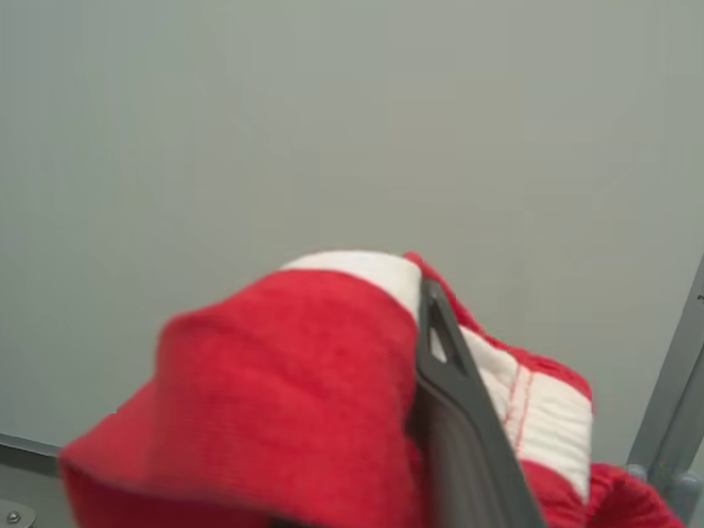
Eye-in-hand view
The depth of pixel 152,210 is 63.7 cm.
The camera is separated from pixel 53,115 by 61.6 cm.
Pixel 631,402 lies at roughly 61.2 cm from the camera.
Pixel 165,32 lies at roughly 55.8 cm from the camera.
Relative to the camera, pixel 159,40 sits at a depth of 56.3 cm.
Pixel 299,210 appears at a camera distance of 60.7 cm.
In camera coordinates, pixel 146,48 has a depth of 56.9 cm.
